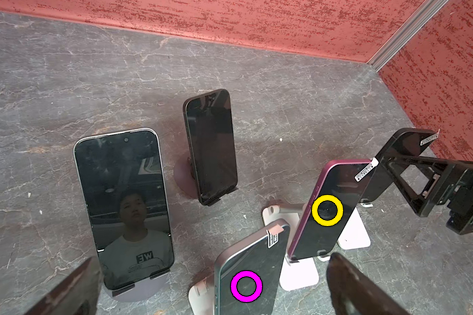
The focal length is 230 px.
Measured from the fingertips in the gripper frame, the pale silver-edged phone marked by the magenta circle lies 0.029 m right, 0.104 m down and 0.058 m forward.
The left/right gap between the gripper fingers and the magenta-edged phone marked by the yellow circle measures 0.137 m right.
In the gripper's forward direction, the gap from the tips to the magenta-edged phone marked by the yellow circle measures 0.142 m.
